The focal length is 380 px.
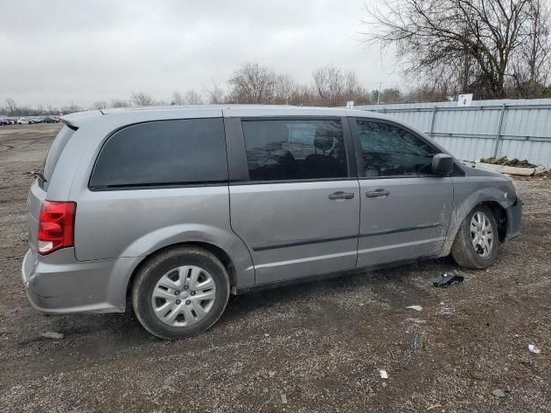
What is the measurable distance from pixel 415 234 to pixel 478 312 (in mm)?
882

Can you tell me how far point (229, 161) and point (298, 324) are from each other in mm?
1478

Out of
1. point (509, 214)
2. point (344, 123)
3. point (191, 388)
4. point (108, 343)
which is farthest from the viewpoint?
point (509, 214)

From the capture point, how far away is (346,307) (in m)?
3.44

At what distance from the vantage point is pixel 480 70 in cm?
1790

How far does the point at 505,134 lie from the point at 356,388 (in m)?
12.5

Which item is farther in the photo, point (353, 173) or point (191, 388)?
point (353, 173)

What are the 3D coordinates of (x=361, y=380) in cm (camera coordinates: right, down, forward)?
(57, 115, 248)

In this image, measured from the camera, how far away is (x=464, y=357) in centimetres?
270

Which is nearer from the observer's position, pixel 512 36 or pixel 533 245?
pixel 533 245

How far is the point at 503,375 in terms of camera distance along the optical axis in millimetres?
2510

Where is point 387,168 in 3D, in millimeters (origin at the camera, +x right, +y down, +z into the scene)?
(1072, -359, 3603)

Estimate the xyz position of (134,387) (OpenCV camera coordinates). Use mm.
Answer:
(-916, 1173, 2442)

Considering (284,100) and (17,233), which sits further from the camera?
(284,100)

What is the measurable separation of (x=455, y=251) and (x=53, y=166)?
155 inches

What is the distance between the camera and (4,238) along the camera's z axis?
549cm

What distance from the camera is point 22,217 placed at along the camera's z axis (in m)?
6.68

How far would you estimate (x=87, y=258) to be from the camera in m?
2.59

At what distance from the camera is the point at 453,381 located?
2468mm

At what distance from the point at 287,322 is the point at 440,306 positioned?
1416mm

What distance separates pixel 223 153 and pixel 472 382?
7.73ft

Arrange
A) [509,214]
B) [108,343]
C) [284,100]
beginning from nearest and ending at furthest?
[108,343] < [509,214] < [284,100]

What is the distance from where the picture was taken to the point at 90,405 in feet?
7.50
